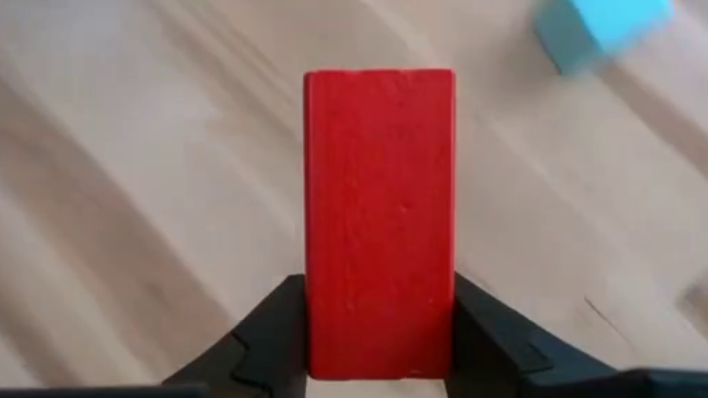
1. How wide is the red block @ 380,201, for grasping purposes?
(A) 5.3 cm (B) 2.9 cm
(B)
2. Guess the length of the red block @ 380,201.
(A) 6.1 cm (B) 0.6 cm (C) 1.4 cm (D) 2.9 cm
(A)
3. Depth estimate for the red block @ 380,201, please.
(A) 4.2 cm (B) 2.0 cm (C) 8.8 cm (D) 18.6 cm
(C)
